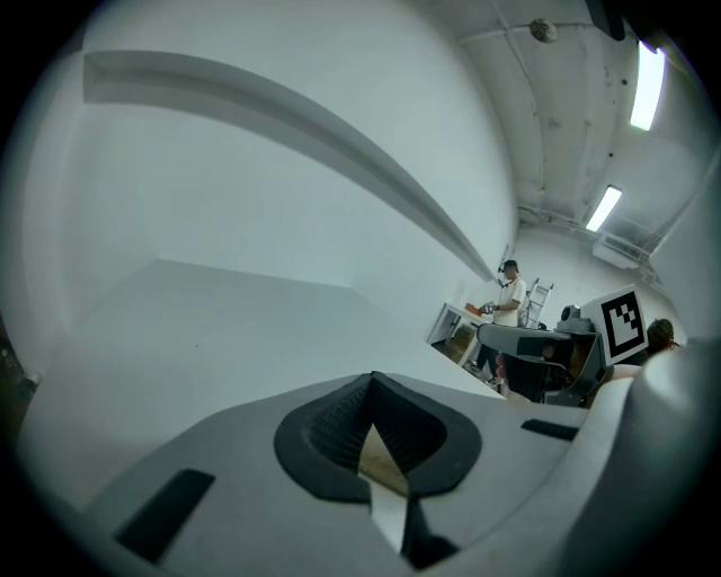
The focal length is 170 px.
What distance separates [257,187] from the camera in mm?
616

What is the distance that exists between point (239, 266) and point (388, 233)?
94.1 cm

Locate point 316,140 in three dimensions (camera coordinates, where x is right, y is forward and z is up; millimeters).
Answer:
(-237, 662, 719)

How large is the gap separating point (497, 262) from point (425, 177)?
2968 mm

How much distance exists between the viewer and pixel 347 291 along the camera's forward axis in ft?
3.45

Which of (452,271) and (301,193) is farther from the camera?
(452,271)

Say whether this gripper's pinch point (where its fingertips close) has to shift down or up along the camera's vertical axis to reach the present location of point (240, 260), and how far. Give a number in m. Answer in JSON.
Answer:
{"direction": "up", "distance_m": 0.178}

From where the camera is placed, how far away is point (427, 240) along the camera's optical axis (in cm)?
148.5

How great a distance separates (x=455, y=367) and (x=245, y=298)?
81.7 centimetres

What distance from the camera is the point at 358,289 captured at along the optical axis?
47.74 inches

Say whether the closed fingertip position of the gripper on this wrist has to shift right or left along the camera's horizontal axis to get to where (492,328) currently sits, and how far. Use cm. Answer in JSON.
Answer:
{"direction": "right", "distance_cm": 14.2}

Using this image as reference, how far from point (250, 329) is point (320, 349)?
20.2 cm

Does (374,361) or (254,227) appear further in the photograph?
(254,227)

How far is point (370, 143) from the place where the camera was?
2.287 feet

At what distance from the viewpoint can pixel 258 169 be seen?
585 millimetres

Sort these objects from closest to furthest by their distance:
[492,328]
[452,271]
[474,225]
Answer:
[492,328]
[474,225]
[452,271]

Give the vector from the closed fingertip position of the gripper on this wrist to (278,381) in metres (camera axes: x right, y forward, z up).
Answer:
(-0.184, 0.192, -0.140)

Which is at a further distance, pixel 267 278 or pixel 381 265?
pixel 381 265

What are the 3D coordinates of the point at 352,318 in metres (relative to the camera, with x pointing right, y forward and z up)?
(-0.052, 0.703, -0.131)

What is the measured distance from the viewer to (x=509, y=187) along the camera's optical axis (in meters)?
2.13

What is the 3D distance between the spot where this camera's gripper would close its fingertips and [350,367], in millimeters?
352

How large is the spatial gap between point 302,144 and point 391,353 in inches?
38.69

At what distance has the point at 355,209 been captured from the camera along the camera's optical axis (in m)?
0.95

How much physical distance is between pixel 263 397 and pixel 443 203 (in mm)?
1492

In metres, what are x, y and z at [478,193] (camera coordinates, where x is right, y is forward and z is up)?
(1.208, 1.478, 1.002)

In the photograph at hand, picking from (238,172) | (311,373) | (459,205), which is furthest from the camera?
(459,205)

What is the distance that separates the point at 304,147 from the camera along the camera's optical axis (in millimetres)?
651
